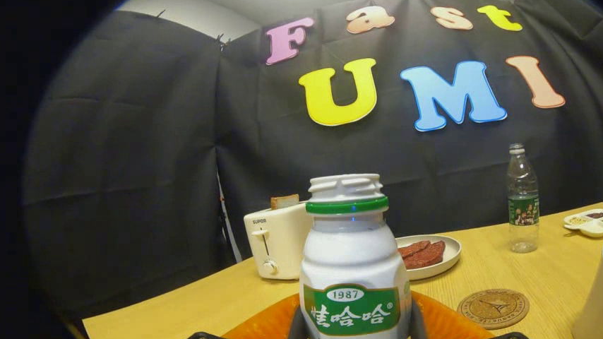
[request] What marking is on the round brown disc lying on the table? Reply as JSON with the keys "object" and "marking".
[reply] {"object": "round brown disc", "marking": "a dark tower-like design"}
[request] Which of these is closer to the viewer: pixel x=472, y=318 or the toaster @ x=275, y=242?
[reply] Pixel x=472, y=318
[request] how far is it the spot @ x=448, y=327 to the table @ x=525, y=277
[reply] Approx. 22.7 centimetres
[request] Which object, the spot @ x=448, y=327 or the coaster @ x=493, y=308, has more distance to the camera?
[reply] The coaster
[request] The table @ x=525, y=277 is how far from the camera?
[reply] Approx. 14.7 centimetres
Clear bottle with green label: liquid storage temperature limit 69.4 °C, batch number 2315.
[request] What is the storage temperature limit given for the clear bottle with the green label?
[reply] 69.4 °C
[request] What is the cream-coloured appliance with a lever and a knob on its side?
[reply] A toaster
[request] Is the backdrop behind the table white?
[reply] No, the backdrop is black.
